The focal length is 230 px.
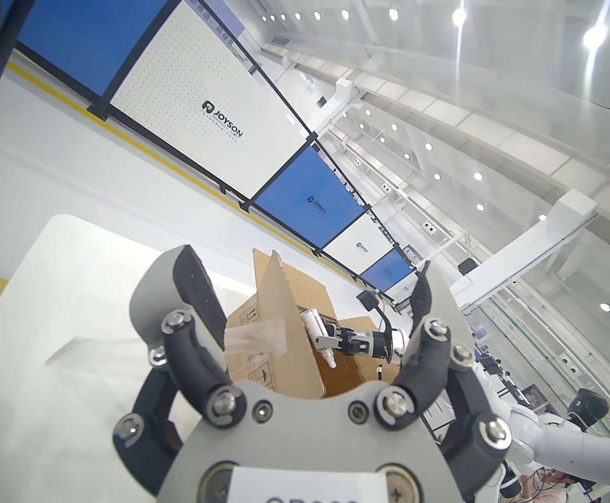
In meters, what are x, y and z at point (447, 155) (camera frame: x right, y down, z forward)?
(3.605, -2.547, 5.909)

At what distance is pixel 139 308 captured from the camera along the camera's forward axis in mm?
81

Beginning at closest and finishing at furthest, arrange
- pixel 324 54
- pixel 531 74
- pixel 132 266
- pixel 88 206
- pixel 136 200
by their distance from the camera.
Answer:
pixel 132 266 → pixel 88 206 → pixel 136 200 → pixel 531 74 → pixel 324 54

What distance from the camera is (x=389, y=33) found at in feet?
16.125

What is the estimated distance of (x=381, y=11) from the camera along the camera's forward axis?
181.38 inches

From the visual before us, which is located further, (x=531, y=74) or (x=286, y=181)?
(x=531, y=74)

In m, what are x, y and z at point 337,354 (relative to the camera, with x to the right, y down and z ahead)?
(0.071, 0.279, 0.613)

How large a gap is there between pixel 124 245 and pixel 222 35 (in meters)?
2.022

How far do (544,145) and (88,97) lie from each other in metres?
7.019

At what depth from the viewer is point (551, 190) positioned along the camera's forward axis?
4486mm

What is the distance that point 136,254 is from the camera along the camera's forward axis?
1.572 feet

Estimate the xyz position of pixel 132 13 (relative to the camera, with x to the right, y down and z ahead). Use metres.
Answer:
(-1.214, -1.613, 1.356)

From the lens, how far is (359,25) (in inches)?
203.21

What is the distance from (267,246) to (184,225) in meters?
0.996

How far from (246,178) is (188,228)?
1.038m

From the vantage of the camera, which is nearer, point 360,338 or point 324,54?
point 360,338

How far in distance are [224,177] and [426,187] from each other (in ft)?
21.614

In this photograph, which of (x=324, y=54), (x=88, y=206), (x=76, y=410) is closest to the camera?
(x=76, y=410)

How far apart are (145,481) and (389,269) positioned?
15.733 feet

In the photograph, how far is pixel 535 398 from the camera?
494.0 centimetres

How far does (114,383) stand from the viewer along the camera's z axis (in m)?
0.311

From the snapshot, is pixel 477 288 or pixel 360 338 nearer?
pixel 360 338

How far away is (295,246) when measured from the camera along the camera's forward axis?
10.566 feet
